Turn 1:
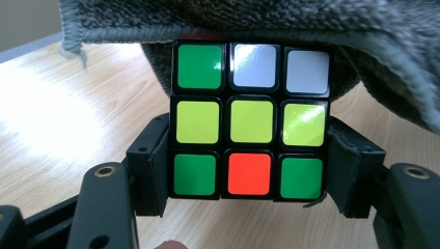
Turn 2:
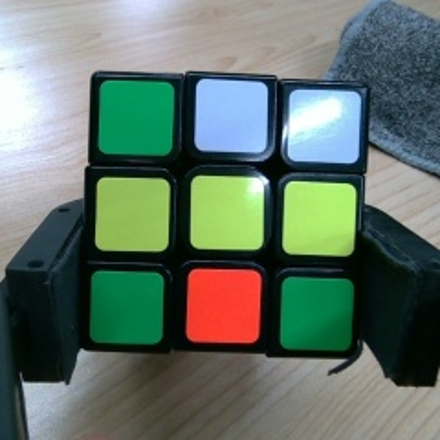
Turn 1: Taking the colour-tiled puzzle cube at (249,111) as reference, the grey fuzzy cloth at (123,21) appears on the left side in the photo.
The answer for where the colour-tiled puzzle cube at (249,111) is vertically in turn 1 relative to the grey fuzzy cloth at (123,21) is down.
